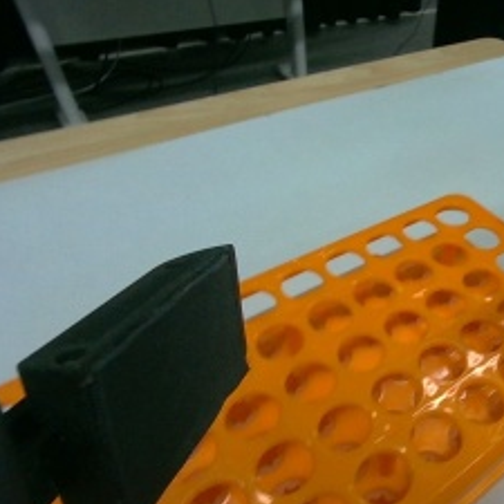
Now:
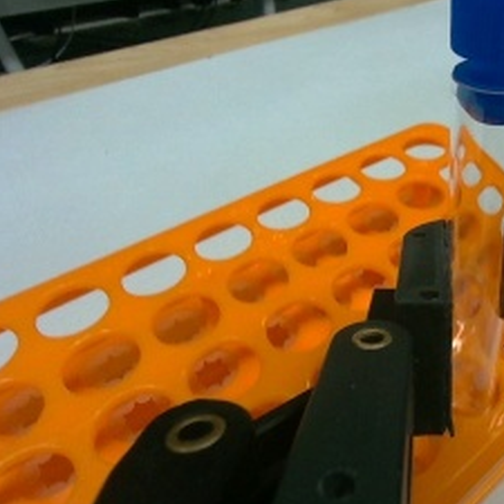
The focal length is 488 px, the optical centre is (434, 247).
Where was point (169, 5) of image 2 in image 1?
[206, 38]
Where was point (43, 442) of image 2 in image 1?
hidden
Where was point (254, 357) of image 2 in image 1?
[327, 373]
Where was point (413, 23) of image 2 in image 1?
[443, 90]
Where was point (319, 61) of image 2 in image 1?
[360, 122]
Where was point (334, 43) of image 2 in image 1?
[373, 106]
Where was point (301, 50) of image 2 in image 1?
[345, 111]
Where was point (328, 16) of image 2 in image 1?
[365, 77]
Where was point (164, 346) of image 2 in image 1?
[266, 360]
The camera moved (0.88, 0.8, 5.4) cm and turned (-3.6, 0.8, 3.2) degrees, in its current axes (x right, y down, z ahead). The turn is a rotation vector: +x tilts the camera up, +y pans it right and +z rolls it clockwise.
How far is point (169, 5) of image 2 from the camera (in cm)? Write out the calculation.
Match in image 1: (206, 38)
Lens distortion: small
With the camera's turn undone = (206, 38) rotated by (3.6, -0.8, -3.2) degrees = (178, 13)
Parallax in x = 178 − 169 = 9 px, too small to triangulate
Depth ≈ 184.5 cm
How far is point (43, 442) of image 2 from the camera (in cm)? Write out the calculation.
Match in image 1: hidden, so can't triangulate
Depth ≈ 11.1 cm
